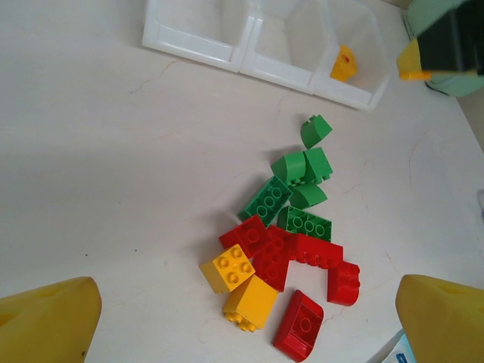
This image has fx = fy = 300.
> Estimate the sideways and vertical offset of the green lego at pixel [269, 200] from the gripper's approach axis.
Go 2.7 centimeters to the right and 9.2 centimeters down.
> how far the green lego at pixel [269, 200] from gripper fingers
My estimate: 24.1 centimeters.
